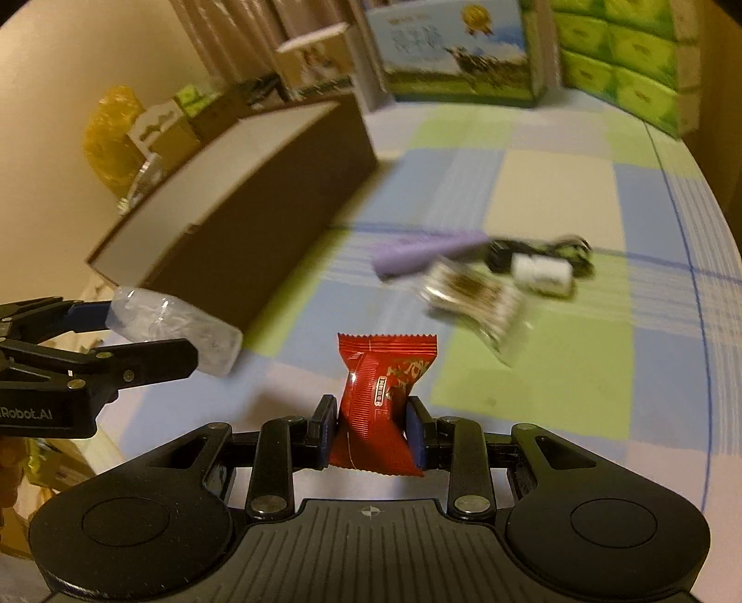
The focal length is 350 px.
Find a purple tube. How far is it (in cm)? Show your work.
Pixel: (408, 256)
Endpoints: (373, 266), (485, 233)
Span in pixels = sqrt((485 - 373)**2 + (266 - 233)**2) = 117 px
Actual span ~ 10.7 cm
Depth = focal length * actual span / span in pixels = 350 * 10.7 / 117 = 32.0 cm
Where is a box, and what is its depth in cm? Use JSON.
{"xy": [225, 229], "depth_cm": 28.3}
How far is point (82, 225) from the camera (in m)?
1.169
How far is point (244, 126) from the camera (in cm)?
49.3
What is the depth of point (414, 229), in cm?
35.5
